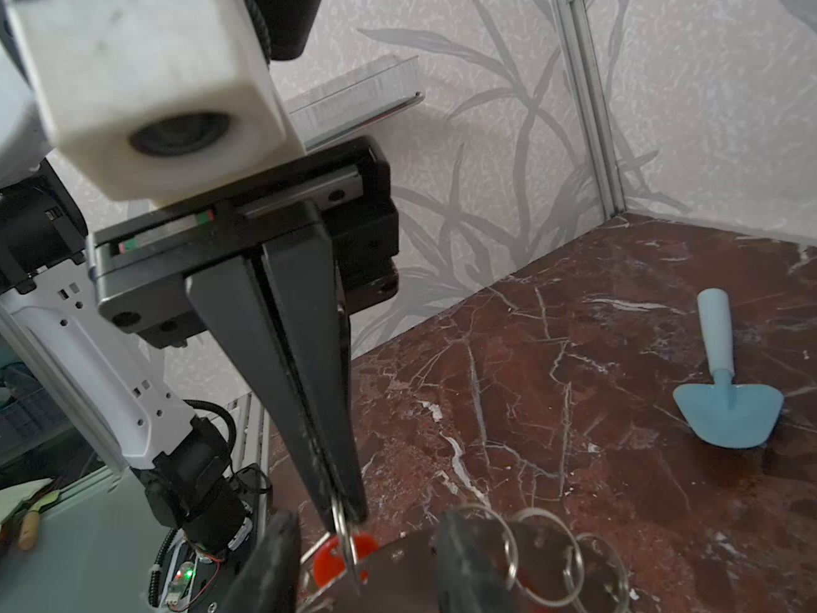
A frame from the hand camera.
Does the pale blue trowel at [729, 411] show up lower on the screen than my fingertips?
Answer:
No.
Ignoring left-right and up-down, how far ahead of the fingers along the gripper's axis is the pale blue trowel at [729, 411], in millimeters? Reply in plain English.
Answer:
Along the gripper's pointing direction, the pale blue trowel at [729, 411] lies ahead of the fingertips by 215 mm.
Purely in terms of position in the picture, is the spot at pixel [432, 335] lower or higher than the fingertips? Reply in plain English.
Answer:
In the picture, the spot at pixel [432, 335] appears higher than the fingertips.
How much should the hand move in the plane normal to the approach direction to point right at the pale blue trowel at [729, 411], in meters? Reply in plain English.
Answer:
To line the gripper up with the pale blue trowel at [729, 411] in its own frame, it should move 0.320 m to the right and 0.165 m down.
